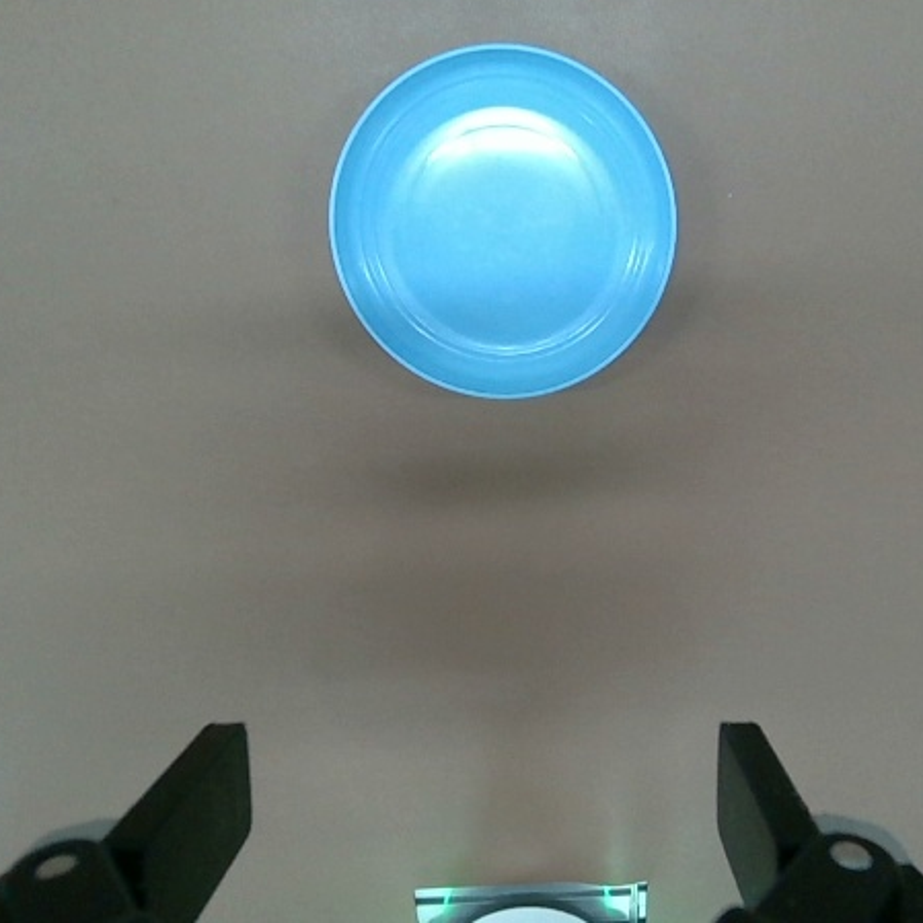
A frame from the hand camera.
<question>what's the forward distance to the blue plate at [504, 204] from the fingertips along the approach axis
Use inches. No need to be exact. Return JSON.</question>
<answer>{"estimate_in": 13}</answer>
